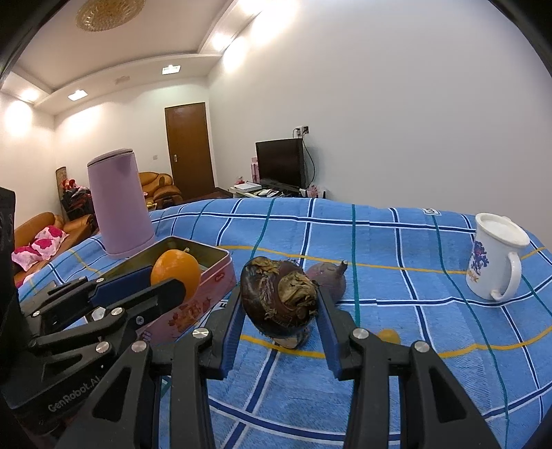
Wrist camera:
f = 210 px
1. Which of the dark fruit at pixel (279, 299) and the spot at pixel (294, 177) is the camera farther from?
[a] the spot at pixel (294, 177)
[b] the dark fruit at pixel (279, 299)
a
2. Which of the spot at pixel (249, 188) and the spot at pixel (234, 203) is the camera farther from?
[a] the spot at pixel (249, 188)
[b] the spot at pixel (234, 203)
a
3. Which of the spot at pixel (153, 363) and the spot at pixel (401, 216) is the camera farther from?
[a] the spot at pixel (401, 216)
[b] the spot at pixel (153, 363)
a
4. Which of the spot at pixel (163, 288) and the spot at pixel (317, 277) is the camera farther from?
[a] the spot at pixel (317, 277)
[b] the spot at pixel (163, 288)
a
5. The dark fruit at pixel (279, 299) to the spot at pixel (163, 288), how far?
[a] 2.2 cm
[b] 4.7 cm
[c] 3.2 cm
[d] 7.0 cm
d
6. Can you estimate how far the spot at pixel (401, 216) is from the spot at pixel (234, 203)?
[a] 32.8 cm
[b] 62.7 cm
a
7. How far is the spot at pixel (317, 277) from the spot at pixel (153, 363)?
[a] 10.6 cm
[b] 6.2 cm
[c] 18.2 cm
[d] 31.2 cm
c
